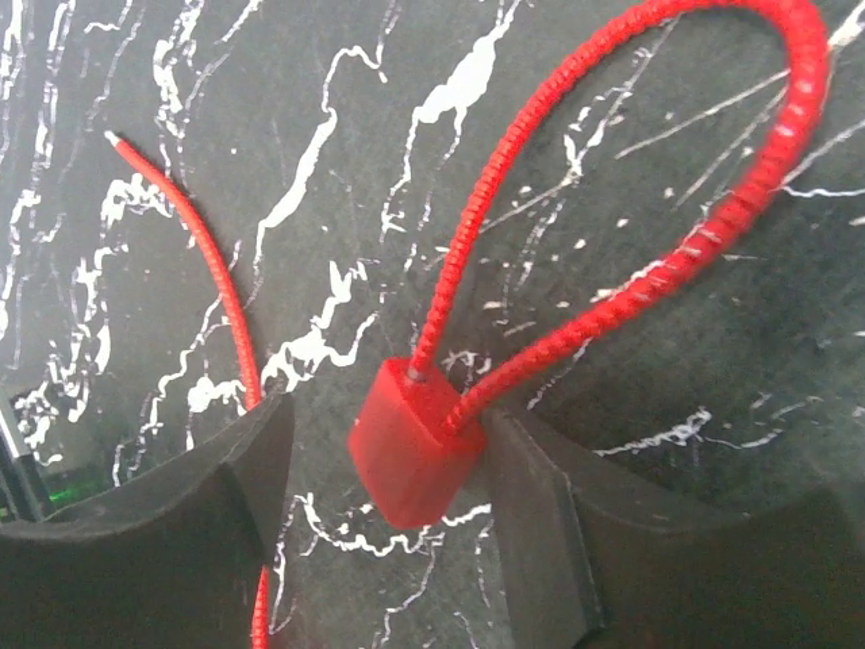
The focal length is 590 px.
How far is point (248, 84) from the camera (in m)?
0.21
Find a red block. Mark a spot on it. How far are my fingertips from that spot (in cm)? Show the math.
Where the fingertips would meet: pixel (388, 405), depth ≈ 14.9 cm
Red block: pixel (416, 460), depth ≈ 14.0 cm
Ahead = object depth - fingertip depth = 14.0 - 14.9 = -0.9 cm
Right of the fingertips ≈ 0.7 cm
Down from the fingertips ≈ 1.2 cm
Distance = √(ahead² + right² + down²) = √((-0.9)² + 0.7² + 1.2²) = 1.7 cm
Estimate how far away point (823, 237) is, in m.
0.11
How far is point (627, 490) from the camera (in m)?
0.08
